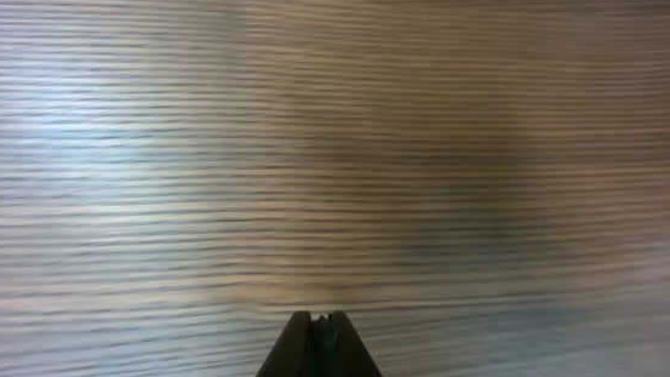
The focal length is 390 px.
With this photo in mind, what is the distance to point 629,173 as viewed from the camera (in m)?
0.14

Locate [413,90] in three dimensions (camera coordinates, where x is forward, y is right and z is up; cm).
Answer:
(12.8, 2.5, 3.2)

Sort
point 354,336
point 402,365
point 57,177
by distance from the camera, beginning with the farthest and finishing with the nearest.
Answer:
point 402,365 > point 57,177 > point 354,336

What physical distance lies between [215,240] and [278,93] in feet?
0.16

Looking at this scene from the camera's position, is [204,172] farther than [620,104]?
No

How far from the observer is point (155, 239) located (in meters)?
0.12

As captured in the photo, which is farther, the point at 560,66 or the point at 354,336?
the point at 560,66

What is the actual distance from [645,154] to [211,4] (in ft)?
0.51

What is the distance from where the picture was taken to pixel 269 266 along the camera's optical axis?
123mm

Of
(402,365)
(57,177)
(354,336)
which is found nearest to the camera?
(354,336)

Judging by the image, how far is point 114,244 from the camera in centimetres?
11.5

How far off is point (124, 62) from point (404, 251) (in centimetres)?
10.4

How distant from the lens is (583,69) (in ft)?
0.45

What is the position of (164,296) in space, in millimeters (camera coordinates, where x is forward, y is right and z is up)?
(119, -52, -33)

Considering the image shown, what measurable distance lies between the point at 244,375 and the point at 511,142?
117 millimetres

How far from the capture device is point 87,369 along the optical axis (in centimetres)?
11.6

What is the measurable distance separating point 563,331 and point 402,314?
0.06 m

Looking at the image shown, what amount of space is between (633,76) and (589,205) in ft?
0.16

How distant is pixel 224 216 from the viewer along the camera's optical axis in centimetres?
12.0

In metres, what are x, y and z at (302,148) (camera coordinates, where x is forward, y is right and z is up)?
(0.123, -0.010, 0.012)

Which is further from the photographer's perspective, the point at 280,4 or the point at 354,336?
the point at 280,4

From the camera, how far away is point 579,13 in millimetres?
136

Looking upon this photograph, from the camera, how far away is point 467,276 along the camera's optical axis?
0.13 meters
